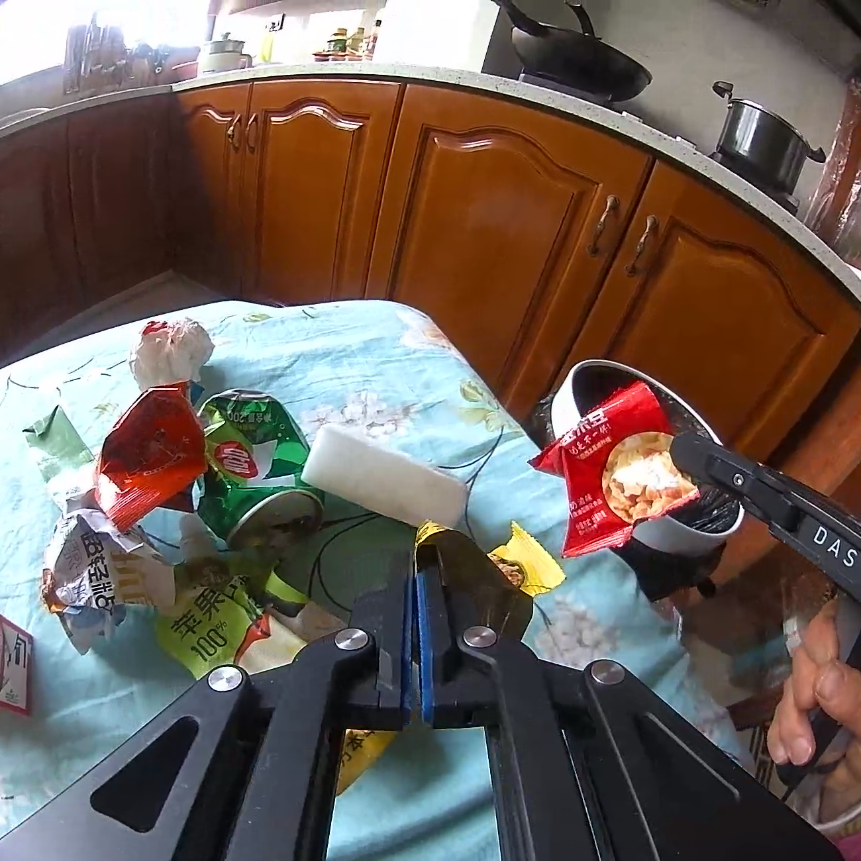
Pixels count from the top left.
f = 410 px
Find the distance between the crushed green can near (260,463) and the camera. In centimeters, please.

20.2 cm or so.

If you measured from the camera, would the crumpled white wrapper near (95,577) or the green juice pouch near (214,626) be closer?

the crumpled white wrapper

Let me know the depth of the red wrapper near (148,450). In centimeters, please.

Close to 15.1 cm.

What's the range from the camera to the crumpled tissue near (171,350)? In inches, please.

It's 9.0 in away.

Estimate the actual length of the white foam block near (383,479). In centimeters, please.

Approximately 8.1 cm.

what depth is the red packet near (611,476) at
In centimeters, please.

18.0 cm or so.

